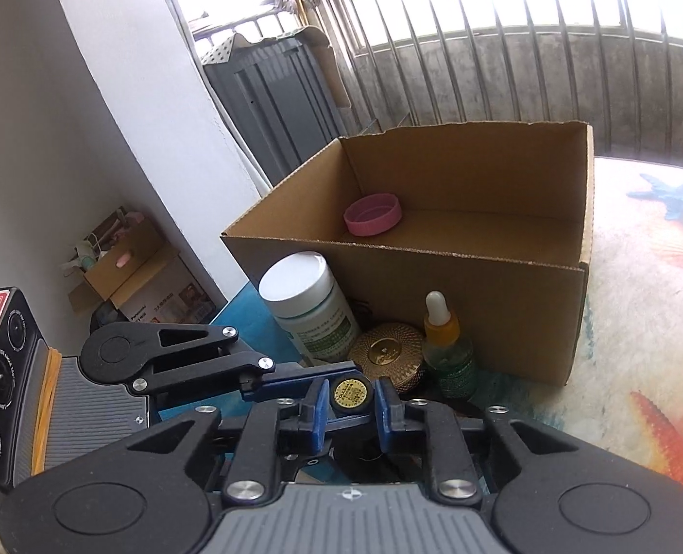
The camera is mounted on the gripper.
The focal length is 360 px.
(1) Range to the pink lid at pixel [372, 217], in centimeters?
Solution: About 45.3 cm
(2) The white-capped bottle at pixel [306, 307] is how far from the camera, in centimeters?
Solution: About 23.1 cm
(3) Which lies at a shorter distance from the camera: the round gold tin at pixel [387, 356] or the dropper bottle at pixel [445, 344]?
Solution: The dropper bottle
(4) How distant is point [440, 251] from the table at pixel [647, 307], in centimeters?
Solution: About 21.5 cm
